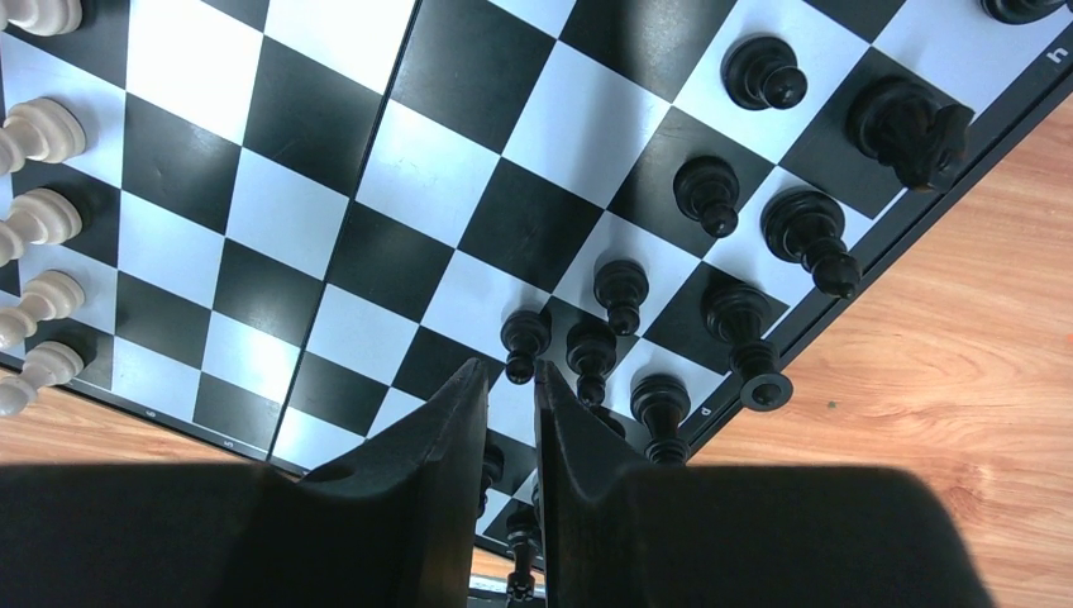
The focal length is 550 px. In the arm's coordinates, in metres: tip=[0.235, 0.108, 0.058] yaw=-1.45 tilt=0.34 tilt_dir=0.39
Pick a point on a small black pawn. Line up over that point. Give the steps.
Small black pawn: pixel (527, 328)
Going straight down, the gripper lands at: (518, 330)
Gap right in the picture ≈ 0.002 m
Gap up in the picture ≈ 0.000 m
Picture right, in the arm's axes = (cos(yaw), sin(yaw)) = (cos(-1.45), sin(-1.45)) = (0.121, -0.993)
Picture up, in the arm's axes = (-sin(yaw), cos(yaw)) = (0.993, 0.121)
Move = gap right × picture right + gap up × picture up = 0.002 × (0.121, -0.993) + 0.000 × (0.993, 0.121) = (0.000, -0.002) m
New position = tip + move = (0.235, 0.108) + (0.000, -0.002) = (0.235, 0.106) m
Distance to move = √(0.000² + (-0.002)²) = 0.002 m
Already lined up (within 0.02 m)? 0.002 < 0.02, so yes
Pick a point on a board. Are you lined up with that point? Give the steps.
Board: pixel (370, 174)
Going straight down, the gripper lands at: (518, 330)
Gap right in the picture ≈ -0.042 m
Gap up in the picture ≈ 0.046 m
Picture right, in the arm's axes = (cos(yaw), sin(yaw)) = (cos(-1.45), sin(-1.45)) = (0.121, -0.993)
Picture up, in the arm's axes = (-sin(yaw), cos(yaw)) = (0.993, 0.121)
Move = gap right × picture right + gap up × picture up = -0.042 × (0.121, -0.993) + 0.046 × (0.993, 0.121) = (0.041, 0.047) m
New position = tip + move = (0.235, 0.108) + (0.041, 0.047) = (0.276, 0.155) m
Distance to move = √(0.041² + 0.047²) = 0.062 m
Lined up (within 0.02 m)? 0.062 ≥ 0.02, so no
